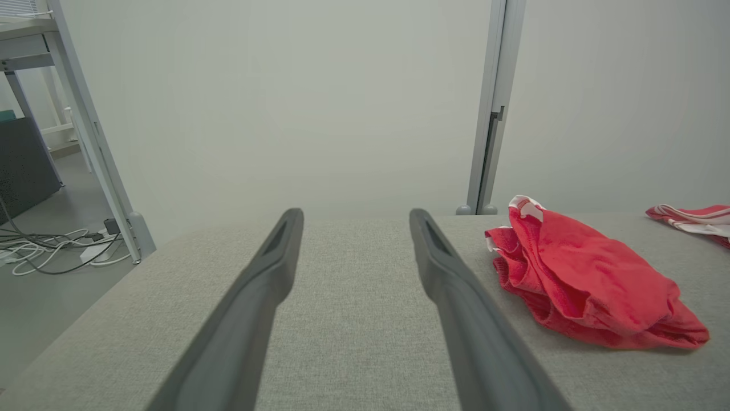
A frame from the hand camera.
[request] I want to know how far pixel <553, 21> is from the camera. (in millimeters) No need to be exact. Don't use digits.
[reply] five hundred eighty millimetres
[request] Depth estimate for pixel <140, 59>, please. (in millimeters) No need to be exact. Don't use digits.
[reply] six hundred forty-three millimetres
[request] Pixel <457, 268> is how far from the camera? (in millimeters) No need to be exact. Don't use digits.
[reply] seventy-seven millimetres
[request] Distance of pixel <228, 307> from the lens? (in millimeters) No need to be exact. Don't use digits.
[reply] sixty-four millimetres
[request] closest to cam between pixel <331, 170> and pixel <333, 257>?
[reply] pixel <333, 257>
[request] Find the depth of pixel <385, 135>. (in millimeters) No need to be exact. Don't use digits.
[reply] six hundred ninety-nine millimetres
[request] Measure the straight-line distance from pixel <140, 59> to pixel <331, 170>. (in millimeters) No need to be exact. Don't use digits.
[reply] five hundred twenty-three millimetres
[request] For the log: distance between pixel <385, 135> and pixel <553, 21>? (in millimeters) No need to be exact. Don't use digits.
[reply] four hundred thirty-three millimetres
